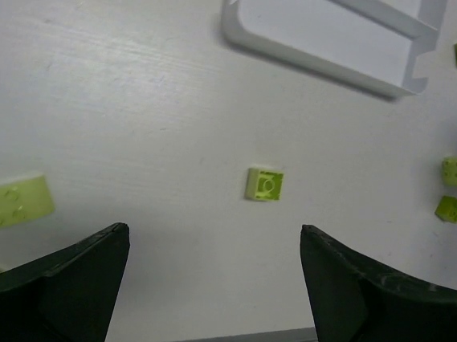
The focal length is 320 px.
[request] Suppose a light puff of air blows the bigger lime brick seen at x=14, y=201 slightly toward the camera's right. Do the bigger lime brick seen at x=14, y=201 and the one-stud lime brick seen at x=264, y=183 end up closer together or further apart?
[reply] Closer together.
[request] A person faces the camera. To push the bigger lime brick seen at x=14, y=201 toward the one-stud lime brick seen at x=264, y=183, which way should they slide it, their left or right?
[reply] Left.
